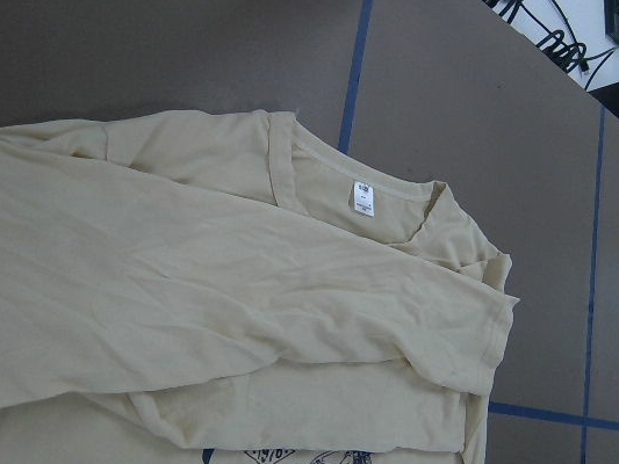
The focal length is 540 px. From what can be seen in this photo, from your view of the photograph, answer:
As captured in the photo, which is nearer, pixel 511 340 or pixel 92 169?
pixel 92 169

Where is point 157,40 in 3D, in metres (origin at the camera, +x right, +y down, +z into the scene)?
(-0.095, -0.120, 0.344)

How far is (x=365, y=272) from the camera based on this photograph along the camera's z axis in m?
0.422

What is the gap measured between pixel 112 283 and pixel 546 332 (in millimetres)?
457

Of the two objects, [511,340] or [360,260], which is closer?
[360,260]

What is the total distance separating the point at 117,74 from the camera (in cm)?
32.7

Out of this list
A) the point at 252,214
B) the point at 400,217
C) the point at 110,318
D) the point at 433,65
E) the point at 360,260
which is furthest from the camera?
the point at 433,65

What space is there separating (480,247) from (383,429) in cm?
20.2

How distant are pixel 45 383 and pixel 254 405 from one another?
4.97 inches

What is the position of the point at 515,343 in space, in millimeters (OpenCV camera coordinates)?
(208, 113, 535)

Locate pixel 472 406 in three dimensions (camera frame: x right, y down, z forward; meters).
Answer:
(0.146, 0.157, 0.476)

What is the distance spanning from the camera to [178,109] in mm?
348

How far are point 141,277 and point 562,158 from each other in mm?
516

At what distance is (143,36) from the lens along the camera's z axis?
339 mm

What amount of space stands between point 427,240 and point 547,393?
237 mm

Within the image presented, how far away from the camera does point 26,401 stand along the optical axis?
26.9cm

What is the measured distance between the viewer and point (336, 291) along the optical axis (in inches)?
15.84

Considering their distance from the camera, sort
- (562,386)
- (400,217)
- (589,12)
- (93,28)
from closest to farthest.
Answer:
(93,28) < (400,217) < (562,386) < (589,12)

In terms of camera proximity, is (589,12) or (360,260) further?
(589,12)

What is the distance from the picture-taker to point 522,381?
1.753 feet

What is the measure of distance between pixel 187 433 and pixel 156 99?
0.668 feet

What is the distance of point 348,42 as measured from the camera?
44.2 cm

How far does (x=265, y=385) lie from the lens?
1.165 ft
